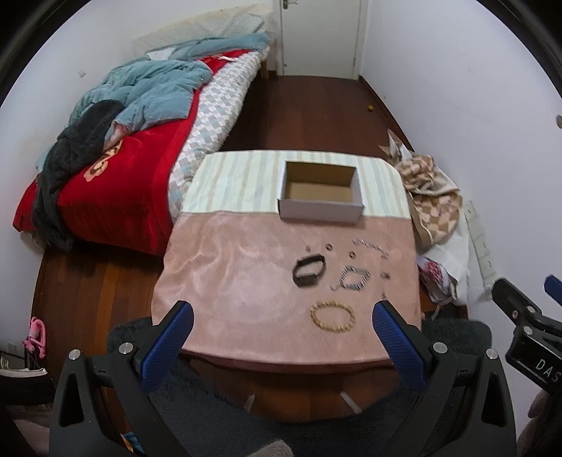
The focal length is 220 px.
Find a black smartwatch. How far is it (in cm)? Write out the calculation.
Pixel: (307, 280)
Endpoints: (292, 275), (325, 266)
Size in the image = √((325 - 292)² + (275 - 266)²) = 34 px
Actual size ≈ 7.0 cm
Distance = focal length × actual size / size in the image = 220 × 7.0 / 34 = 45.3 cm
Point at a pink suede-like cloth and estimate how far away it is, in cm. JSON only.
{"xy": [231, 264], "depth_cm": 44.2}
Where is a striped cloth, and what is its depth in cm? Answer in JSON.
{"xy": [241, 181], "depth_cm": 55.0}
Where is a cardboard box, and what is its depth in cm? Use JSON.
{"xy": [325, 192], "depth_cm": 52.4}
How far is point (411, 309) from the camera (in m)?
0.382
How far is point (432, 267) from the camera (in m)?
0.703
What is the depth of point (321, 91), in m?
1.695
